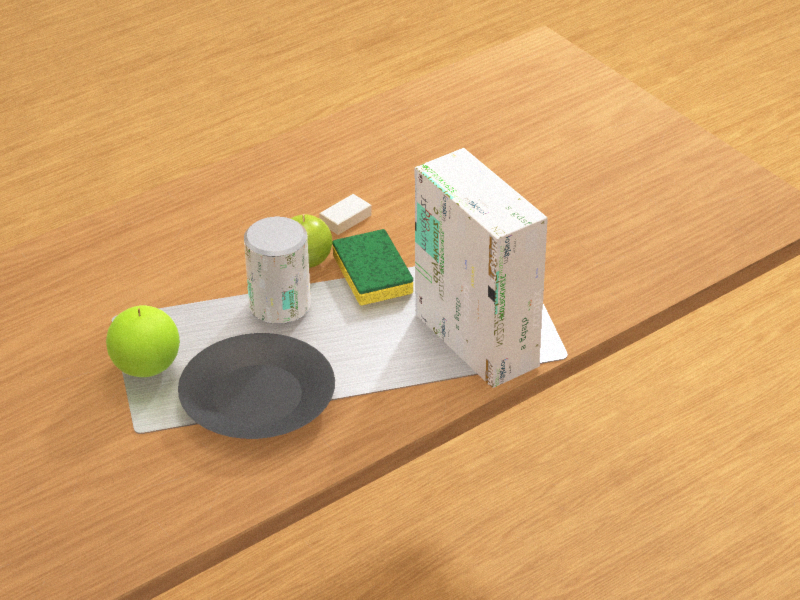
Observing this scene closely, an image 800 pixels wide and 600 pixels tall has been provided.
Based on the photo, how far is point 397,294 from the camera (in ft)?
7.396

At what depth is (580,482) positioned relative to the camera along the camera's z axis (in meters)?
2.982

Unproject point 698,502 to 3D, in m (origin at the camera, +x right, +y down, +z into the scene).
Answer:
(0.470, 0.319, 2.946)

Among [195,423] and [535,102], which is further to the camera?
[535,102]

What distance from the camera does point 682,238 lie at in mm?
2347

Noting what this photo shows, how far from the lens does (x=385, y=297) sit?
7.384 feet

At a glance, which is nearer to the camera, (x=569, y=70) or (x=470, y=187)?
(x=470, y=187)

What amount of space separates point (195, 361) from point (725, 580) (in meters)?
1.052

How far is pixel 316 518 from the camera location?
292.7cm

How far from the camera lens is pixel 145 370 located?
2.117 metres

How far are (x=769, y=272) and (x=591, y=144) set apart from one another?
0.985 meters

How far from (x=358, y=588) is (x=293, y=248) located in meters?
0.823

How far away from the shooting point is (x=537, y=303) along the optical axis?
209.4 cm

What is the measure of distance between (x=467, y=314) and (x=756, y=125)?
70.39 inches

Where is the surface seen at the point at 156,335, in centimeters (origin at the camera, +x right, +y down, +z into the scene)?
(-27.4, 4.0, 210.7)

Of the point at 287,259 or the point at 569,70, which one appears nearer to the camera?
the point at 287,259

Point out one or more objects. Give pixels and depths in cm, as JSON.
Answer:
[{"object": "block", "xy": [346, 214], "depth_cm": 236.1}, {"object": "sponge", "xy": [372, 267], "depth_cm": 226.6}]

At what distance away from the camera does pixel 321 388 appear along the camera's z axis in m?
2.114
